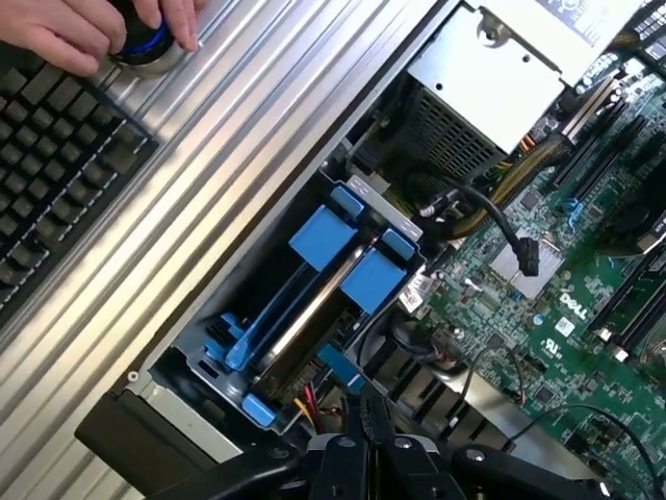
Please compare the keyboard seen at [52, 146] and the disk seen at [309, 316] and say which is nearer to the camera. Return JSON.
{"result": "disk"}
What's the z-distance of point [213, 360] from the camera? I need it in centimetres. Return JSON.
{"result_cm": 22.3}
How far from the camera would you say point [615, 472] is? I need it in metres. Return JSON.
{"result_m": 0.330}
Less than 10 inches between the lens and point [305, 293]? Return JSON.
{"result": true}
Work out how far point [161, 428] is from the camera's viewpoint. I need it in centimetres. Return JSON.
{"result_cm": 18.4}
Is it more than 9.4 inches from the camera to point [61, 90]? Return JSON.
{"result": true}
